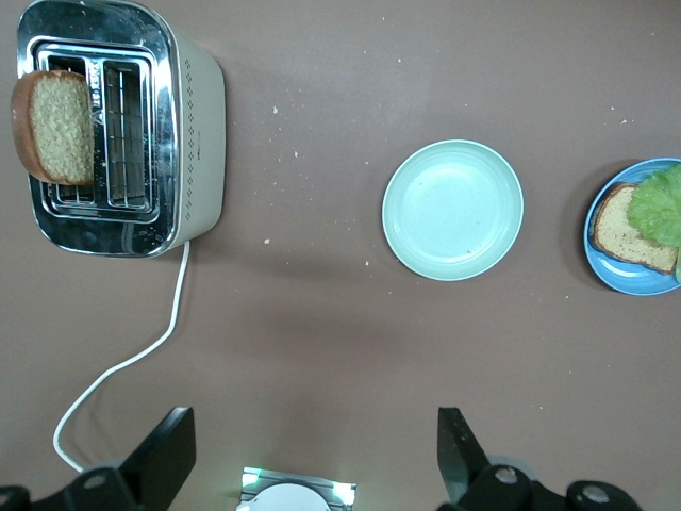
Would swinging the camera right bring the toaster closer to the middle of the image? no
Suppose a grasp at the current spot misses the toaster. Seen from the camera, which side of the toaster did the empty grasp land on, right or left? right
